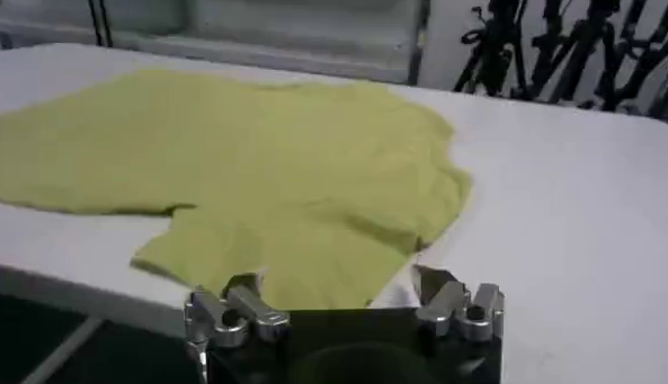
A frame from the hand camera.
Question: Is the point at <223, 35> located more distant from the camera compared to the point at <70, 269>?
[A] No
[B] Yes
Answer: B

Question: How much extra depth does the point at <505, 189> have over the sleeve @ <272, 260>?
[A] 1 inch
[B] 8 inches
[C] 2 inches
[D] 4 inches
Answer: D

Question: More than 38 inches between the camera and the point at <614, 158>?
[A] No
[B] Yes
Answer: A

